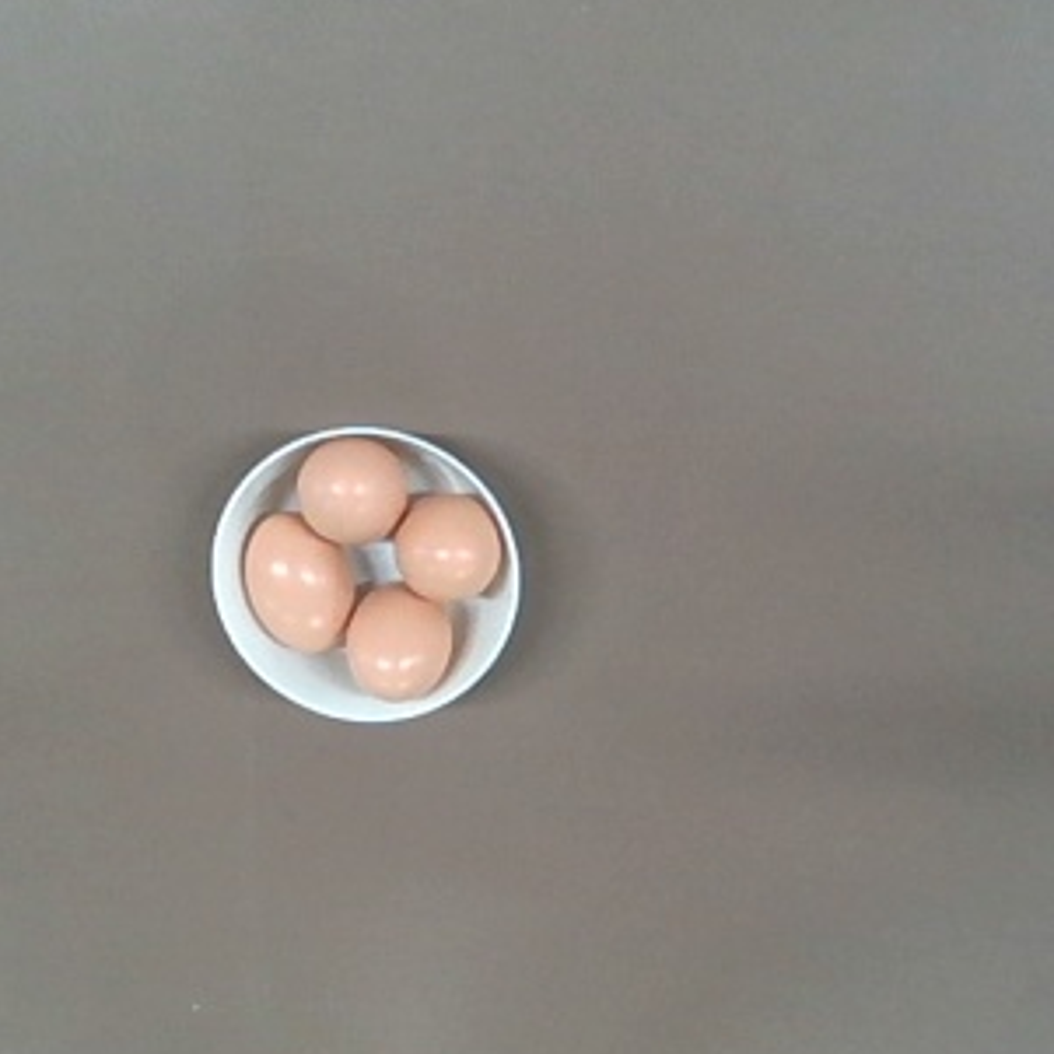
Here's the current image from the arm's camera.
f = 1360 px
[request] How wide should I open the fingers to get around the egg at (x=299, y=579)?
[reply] 4.9 centimetres, roughly.
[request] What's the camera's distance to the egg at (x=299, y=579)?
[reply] Approximately 52.5 centimetres.
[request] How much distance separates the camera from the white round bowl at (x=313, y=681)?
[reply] Approximately 54.8 centimetres.
